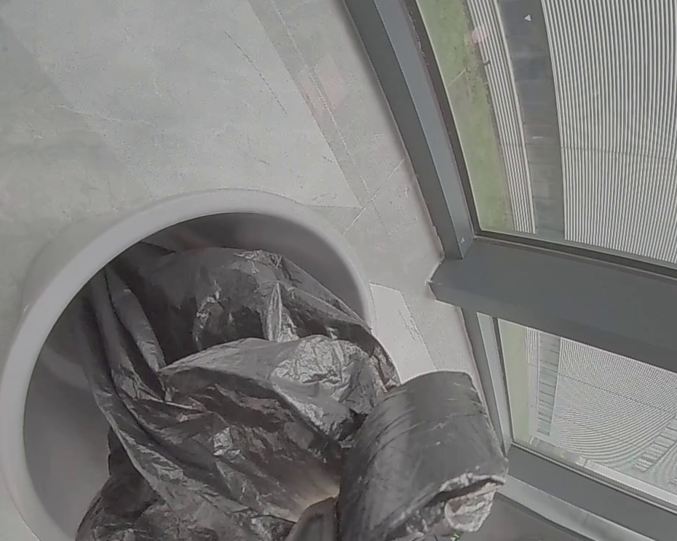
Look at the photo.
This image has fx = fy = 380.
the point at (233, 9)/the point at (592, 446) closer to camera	the point at (233, 9)
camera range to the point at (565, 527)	1564 millimetres
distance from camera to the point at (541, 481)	1591 millimetres
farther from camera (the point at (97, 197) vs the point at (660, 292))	the point at (660, 292)
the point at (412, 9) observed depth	508 millimetres
